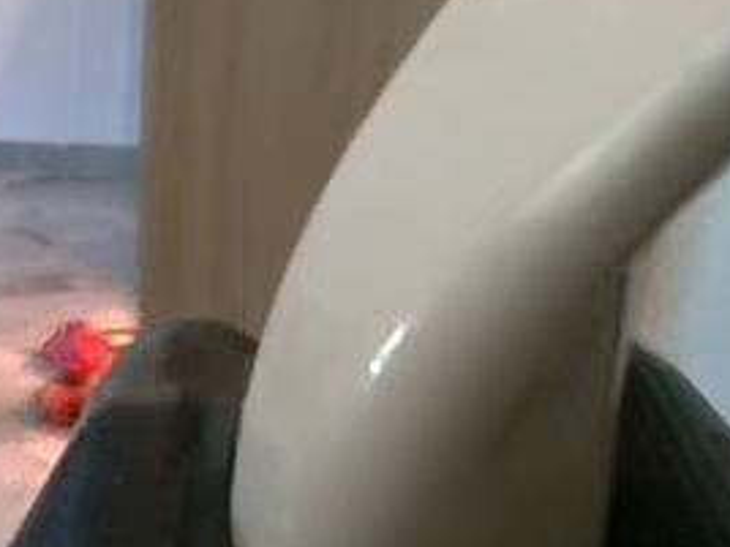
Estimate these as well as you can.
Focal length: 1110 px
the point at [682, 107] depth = 7.7 cm.
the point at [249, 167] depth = 92.5 cm.
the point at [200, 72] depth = 89.9 cm.
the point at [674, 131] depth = 7.7 cm.
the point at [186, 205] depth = 92.8 cm.
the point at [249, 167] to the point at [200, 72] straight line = 8.6 cm.
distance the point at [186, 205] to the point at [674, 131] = 86.9 cm.
